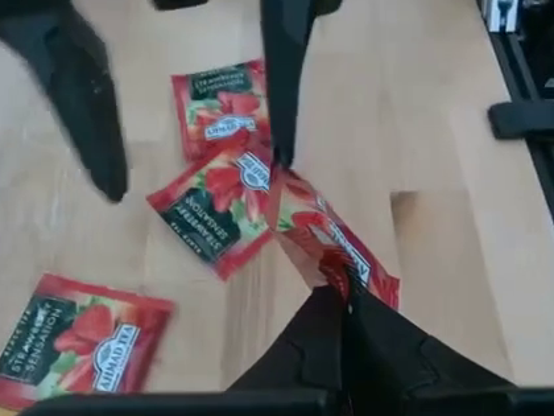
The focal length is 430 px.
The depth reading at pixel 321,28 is 32.7 cm.
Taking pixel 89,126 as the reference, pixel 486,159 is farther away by 13.2 cm.
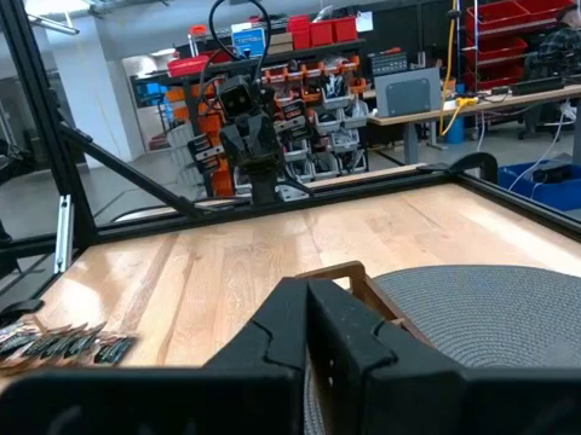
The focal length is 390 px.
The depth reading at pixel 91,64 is 425.2 cm.
